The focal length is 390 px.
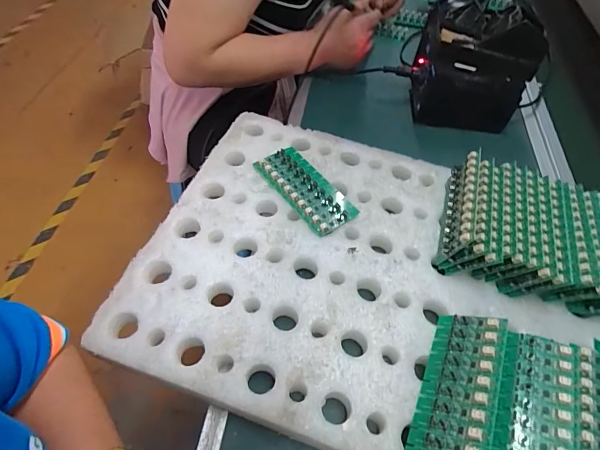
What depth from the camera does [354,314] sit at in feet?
1.262

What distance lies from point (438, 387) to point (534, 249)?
6.66 inches

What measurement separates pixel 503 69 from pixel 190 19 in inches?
20.00

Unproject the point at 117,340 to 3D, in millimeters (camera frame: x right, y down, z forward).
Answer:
(-169, 108, 358)

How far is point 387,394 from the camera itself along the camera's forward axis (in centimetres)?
34.0

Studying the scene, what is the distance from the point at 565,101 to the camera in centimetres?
101.2

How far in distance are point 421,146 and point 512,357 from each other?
15.69 inches

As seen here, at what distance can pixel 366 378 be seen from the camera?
34.8cm

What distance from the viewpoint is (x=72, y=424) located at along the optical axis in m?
0.301

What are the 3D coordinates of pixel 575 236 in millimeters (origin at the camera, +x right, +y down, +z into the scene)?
(289, 12, 405)

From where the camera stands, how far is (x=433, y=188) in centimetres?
50.0

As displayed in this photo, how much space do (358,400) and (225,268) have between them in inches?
7.14

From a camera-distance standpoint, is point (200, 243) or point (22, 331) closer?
point (22, 331)

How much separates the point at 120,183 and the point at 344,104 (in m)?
1.146

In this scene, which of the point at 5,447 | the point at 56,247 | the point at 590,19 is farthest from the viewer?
the point at 56,247

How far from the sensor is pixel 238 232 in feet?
1.432

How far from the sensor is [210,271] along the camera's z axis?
403 mm

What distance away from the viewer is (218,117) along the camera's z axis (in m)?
0.803

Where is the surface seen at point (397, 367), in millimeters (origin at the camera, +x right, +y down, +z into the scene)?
(89, 131, 354)

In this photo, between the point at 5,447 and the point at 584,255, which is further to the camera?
the point at 584,255

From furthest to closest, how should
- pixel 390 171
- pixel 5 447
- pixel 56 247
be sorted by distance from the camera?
pixel 56 247 → pixel 390 171 → pixel 5 447

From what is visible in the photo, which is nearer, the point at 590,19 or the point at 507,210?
the point at 507,210

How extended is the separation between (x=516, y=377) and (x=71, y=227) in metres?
1.465
